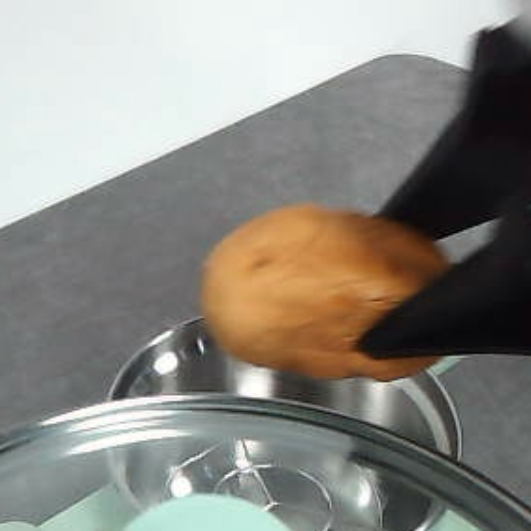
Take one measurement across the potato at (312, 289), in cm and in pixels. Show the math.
Real size ≈ 6.6 cm
Endpoints: (204, 275), (400, 302)
Size in pixels = √((400 - 204)² + (302 - 275)²) = 198 px
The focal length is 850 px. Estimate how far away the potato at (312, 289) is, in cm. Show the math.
Distance = focal length × real size / size in pixels = 850 × 6.6 / 198 = 28.3 cm
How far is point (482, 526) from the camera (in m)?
0.169
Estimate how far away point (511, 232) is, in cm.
24.5
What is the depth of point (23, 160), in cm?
72.6
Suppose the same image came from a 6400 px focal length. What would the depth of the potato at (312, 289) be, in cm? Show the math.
Distance = focal length × real size / size in pixels = 6400 × 6.6 / 198 = 213.3 cm
